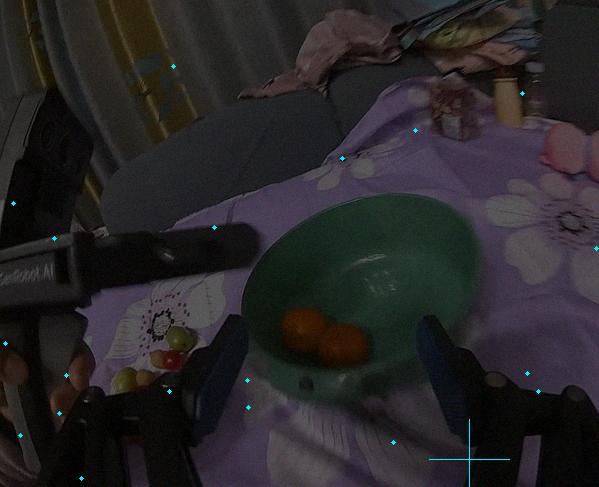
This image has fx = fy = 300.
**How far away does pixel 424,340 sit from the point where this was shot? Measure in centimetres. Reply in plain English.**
Around 10.5 centimetres.

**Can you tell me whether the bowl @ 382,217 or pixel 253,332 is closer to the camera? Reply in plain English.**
Pixel 253,332, I think.

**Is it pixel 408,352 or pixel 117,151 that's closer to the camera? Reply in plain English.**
Pixel 408,352, by the look of it.

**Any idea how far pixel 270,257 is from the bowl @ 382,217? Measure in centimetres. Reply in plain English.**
It's about 12.5 centimetres.

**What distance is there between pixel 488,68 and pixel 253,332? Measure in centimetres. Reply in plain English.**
Somewhere around 73.6 centimetres.

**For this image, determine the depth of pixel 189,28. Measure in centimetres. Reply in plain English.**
I'd say 86.1 centimetres.

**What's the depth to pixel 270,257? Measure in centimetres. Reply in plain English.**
It's roughly 30.5 centimetres from the lens.

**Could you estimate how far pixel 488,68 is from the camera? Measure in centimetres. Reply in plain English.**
About 51.0 centimetres.

